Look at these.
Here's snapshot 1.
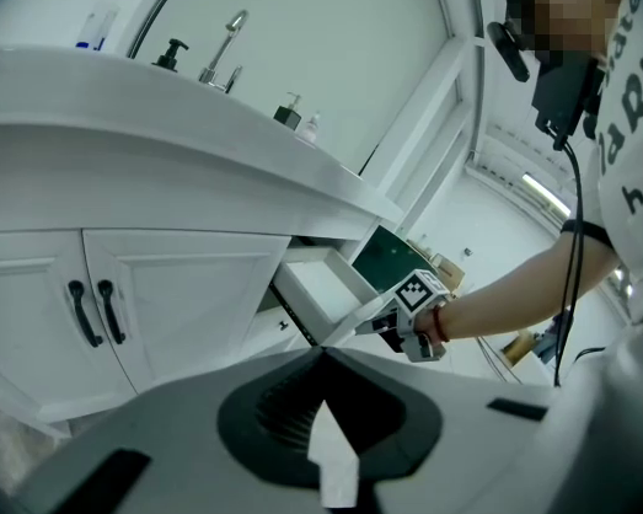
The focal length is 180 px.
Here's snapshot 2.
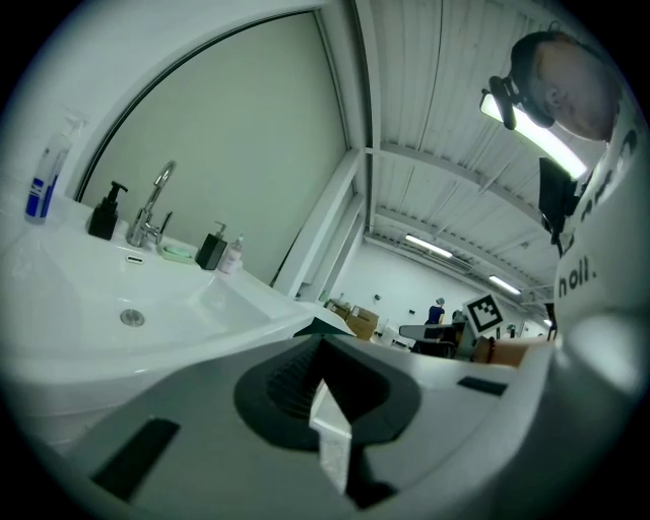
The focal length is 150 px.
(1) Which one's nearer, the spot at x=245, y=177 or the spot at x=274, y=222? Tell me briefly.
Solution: The spot at x=245, y=177 is closer to the camera.
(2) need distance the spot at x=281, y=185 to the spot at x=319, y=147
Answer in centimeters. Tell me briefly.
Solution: That's roughly 55.9 cm.
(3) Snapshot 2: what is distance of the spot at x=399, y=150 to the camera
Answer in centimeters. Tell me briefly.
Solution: Looks like 152.7 cm.
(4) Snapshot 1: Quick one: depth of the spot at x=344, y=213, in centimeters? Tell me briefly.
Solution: The spot at x=344, y=213 sits about 39.4 cm away.
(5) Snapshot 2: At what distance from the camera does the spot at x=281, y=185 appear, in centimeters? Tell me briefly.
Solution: About 104.7 cm.
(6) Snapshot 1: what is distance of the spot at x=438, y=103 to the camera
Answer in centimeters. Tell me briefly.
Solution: The depth is 109.9 cm.
